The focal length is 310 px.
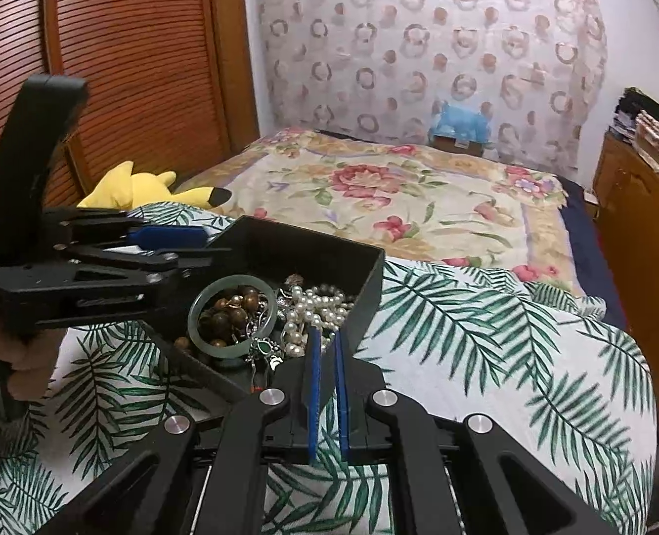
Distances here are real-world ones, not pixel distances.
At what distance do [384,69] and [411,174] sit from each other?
41.93 inches

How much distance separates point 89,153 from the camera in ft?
2.261

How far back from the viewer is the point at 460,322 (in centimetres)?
21.9

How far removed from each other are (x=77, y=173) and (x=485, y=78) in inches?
81.31

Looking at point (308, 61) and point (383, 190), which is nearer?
point (383, 190)

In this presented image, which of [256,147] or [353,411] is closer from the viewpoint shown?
[353,411]

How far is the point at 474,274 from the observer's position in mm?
532

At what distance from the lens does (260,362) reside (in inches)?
7.93

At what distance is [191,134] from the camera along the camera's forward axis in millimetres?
1079

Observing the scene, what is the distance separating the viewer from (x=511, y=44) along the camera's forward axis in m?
1.178

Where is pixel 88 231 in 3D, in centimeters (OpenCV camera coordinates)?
(-15.0, -2.1, 14.5)

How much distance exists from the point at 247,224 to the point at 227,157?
123.4 centimetres

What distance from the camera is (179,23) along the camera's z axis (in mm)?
786

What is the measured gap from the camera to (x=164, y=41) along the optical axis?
774 millimetres

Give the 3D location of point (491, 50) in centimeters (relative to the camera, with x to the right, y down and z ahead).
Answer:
(96.1, -127.8, 126.8)

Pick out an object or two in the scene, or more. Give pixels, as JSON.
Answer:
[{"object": "black box", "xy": [368, 270]}]

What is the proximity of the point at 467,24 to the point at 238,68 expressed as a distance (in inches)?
61.05

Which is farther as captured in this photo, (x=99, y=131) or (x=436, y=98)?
(x=436, y=98)
